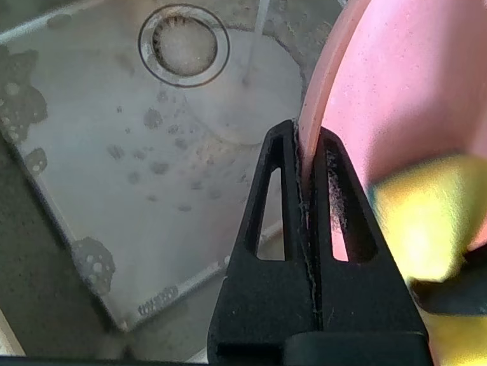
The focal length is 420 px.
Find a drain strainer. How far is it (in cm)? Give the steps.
Pixel: (184, 46)
Endpoints: (138, 45), (229, 45)
Apparent span = 229 - 138 = 91 px
Actual span ≈ 11.7 cm
Depth = focal length · actual span / apparent span = 420 · 11.7 / 91 = 54.0 cm
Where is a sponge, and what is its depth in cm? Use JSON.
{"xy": [444, 223], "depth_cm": 18.0}
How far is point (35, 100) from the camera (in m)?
0.48
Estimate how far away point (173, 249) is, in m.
0.48
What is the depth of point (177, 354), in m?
0.45
